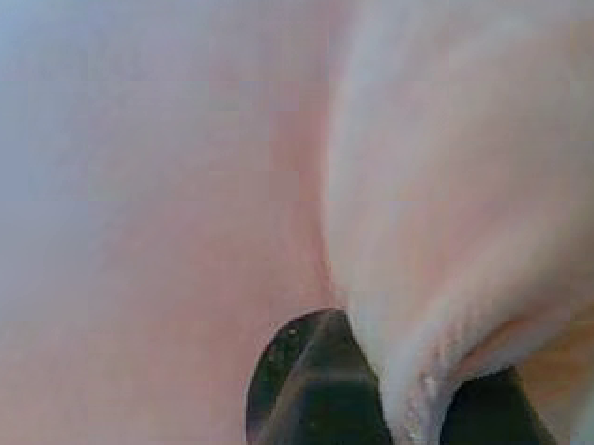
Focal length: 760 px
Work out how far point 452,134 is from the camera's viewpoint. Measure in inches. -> About 3.4 inches
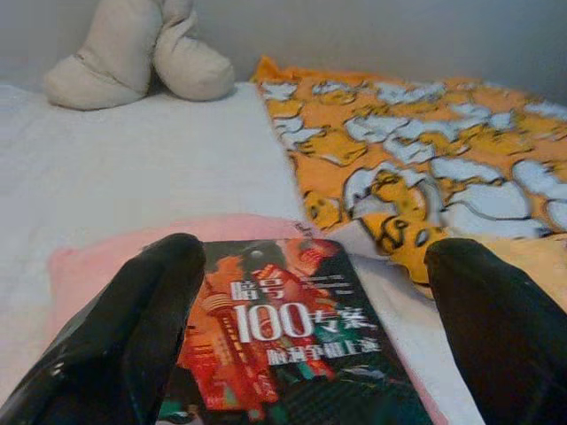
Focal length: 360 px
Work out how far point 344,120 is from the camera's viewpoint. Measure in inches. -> About 32.6 inches
